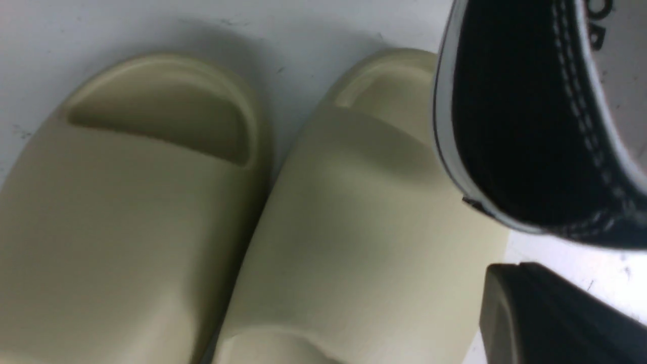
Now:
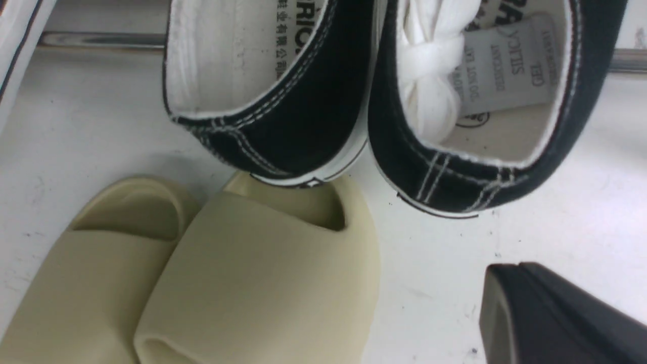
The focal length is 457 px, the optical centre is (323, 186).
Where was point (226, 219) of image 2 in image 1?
[372, 154]
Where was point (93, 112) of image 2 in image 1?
out of view
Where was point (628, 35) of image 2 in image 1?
out of view
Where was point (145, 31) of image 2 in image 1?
out of view
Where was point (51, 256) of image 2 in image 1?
[45, 164]
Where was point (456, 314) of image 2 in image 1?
hidden
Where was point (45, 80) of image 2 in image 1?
out of view
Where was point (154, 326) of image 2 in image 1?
[293, 307]
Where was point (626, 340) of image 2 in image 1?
on the gripper
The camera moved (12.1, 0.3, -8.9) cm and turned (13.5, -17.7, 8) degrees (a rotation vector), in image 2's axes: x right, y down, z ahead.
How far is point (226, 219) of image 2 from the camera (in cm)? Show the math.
Same point in image 1: (372, 154)
Lens distortion: small
Without the rotation = (372, 154) rotated by (-13.5, 17.7, -8) degrees = (529, 247)
Shift in x = 529 - 226 = 303 px
Pixels from centre = 529 - 323 = 206 px
Depth = (focal length * move right - pixels from centre * move ahead) / shift = (457 * 12.1 - 206 * (-8.9)) / 303 = (5529.7 - (-1833.4)) / 303 = 7363.1 / 303 = 24.3 cm
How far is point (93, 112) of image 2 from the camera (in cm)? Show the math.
Same point in image 1: out of view, so can't triangulate
Depth by eye ≈ 35.3 cm
